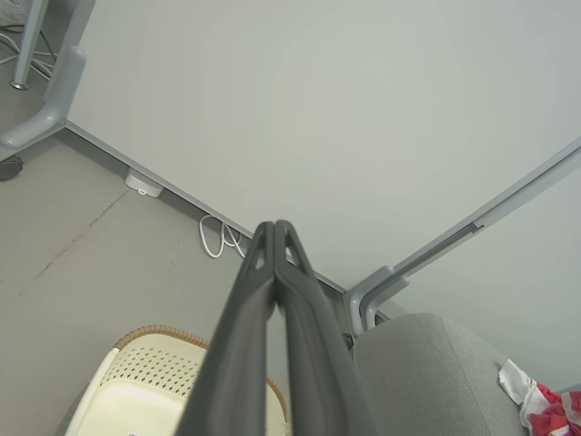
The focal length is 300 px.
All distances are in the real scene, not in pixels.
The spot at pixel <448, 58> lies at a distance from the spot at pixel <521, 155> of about 31.1 centimeters.
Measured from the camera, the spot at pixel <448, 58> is 57.6 centimeters away.
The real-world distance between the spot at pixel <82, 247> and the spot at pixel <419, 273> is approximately 90.0 centimeters.
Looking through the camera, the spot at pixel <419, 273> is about 93.8 centimeters away.
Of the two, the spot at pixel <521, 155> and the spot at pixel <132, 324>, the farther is the spot at pixel <521, 155>.
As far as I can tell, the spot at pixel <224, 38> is 55.9 centimeters from the camera.
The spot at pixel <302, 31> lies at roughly 55.2 centimeters from the camera.
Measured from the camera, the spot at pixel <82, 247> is 57.7 centimeters away.
